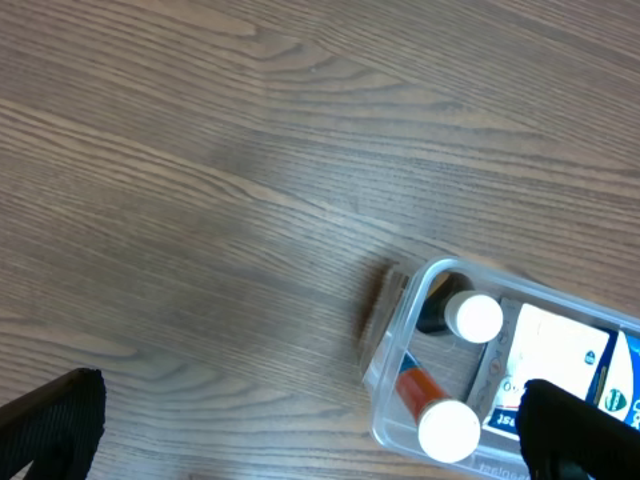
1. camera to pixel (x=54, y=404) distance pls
approximately 7.6 cm
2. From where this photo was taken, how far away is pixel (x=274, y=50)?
approximately 35.5 cm
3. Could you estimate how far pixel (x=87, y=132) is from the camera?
approximately 34.0 cm
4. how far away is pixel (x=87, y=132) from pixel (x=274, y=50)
approximately 16.5 cm
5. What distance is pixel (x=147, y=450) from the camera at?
approximately 35.4 cm
